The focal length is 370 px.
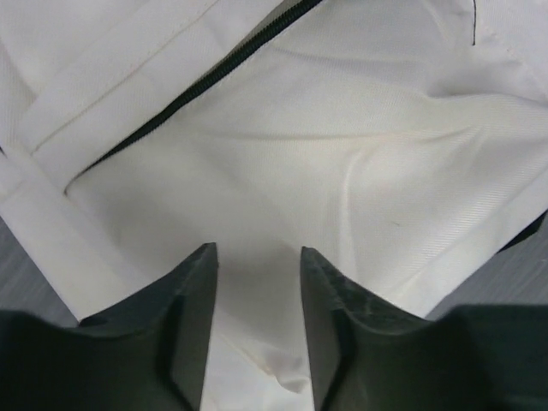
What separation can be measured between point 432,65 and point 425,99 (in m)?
0.015

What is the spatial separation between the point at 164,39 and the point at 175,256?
0.295ft

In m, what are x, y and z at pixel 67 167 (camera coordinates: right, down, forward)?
(-0.085, -0.016, 0.148)

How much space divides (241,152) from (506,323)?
138mm

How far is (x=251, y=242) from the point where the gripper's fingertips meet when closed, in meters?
0.015

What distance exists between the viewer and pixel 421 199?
0.565ft

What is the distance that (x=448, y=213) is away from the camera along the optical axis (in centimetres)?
17.5

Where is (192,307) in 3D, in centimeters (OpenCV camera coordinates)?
(-2.1, 2.6, 9.3)

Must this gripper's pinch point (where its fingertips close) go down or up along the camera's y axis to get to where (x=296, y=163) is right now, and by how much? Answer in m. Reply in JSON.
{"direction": "up", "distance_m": 0.038}

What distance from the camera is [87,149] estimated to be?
5.86 inches

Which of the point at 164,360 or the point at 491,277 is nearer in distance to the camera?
the point at 164,360

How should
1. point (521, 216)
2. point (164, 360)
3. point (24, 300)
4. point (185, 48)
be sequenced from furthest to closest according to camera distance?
point (24, 300) > point (521, 216) > point (185, 48) > point (164, 360)

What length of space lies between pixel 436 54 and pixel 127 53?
0.427 feet

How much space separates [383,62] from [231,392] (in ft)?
0.612

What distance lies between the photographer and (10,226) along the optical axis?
19.6 cm

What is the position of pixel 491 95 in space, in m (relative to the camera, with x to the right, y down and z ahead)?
(0.101, -0.051, 0.174)

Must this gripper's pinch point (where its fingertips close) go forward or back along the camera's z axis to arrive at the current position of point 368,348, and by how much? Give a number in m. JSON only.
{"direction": "back", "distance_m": 0.096}

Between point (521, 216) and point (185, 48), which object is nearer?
point (185, 48)

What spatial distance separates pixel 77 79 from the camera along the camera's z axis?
144 mm

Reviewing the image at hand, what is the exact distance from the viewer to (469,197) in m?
0.176

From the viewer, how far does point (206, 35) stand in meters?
0.149

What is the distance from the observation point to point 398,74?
0.162 meters

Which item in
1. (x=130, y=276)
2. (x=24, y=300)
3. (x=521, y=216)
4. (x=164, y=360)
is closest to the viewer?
(x=164, y=360)

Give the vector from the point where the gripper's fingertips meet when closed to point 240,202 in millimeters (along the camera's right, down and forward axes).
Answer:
(-8, -20, 14)

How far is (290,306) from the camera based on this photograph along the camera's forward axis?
16.7 cm

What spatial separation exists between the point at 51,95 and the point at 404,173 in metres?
0.153
